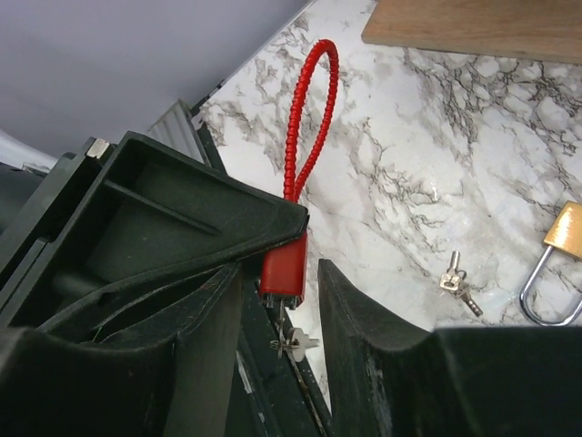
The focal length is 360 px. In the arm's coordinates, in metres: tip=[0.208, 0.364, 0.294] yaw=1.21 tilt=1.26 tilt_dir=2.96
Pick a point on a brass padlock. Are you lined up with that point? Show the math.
Brass padlock: at (565, 234)
Spot straight below the gripper: (278, 267)
Error right in the image ≈ 0.143 m
Error up in the image ≈ 0.063 m
Image right, in the arm's axes = (cos(yaw), sin(yaw)) = (cos(1.21), sin(1.21)) = (0.353, 0.936)
Image up, in the arm's axes = (-sin(yaw), cos(yaw)) = (-0.936, 0.353)
Move = error right × image right + error up × image up = 0.143 × (0.353, 0.936) + 0.063 × (-0.936, 0.353) = (-0.008, 0.156) m
New position = tip + move = (0.208, 0.364) + (-0.008, 0.156) = (0.200, 0.520) m
Length of the move = √((-0.008)² + 0.156²) = 0.156 m
Lined up (within 0.02 m)? 0.156 ≥ 0.02, so no
